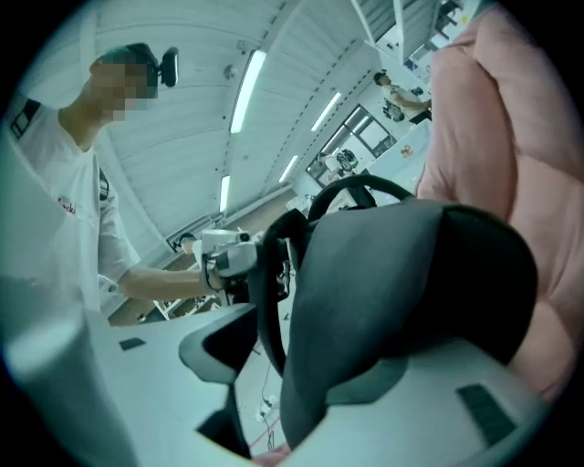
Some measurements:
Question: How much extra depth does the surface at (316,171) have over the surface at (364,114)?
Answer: Something like 174 cm.

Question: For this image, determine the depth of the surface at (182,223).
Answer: 313 cm or so.

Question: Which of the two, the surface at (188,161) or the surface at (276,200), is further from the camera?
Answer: The surface at (276,200) is the more distant one.

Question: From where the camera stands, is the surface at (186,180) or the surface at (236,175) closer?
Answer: Looks like the surface at (186,180).

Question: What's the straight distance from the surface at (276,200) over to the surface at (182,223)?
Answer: Roughly 364 cm.

